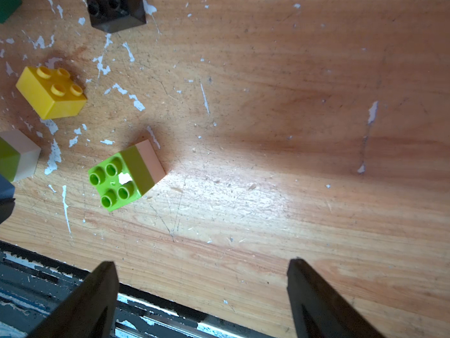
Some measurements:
Q1. Would a gripper nudging the square yellow plastic brick at (51, 92) straight to the image's vertical midline push it left or right?
(a) left
(b) right
A1. b

Q2. If a plan requires the square yellow plastic brick at (51, 92) to be right of the gripper in the camera view, is that requirement met?
(a) yes
(b) no
A2. b

